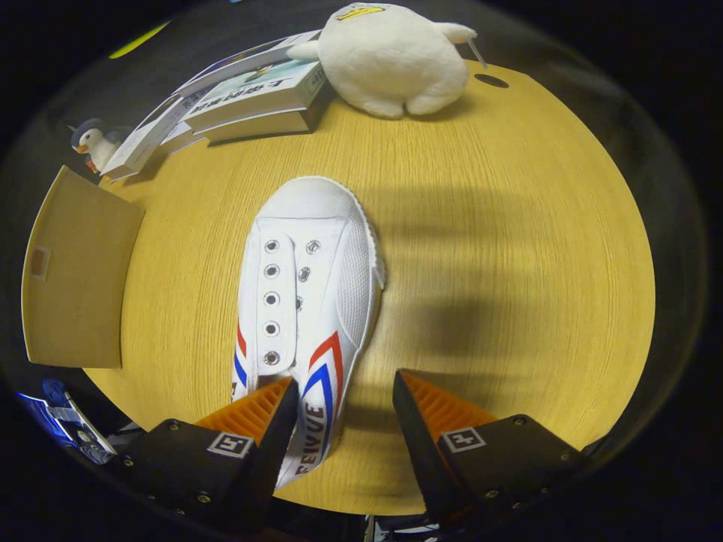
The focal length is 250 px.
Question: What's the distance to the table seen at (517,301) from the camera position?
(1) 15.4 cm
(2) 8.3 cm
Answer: 1

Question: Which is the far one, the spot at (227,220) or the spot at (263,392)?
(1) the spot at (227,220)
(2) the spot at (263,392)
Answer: 1

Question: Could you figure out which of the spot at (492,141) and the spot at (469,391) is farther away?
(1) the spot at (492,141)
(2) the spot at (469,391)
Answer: 1

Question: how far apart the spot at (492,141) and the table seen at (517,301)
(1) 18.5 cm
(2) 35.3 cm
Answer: 1

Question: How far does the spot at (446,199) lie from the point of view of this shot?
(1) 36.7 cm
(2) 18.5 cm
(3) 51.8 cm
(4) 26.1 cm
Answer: 2

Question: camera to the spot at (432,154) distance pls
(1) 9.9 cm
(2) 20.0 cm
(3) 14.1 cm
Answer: 2

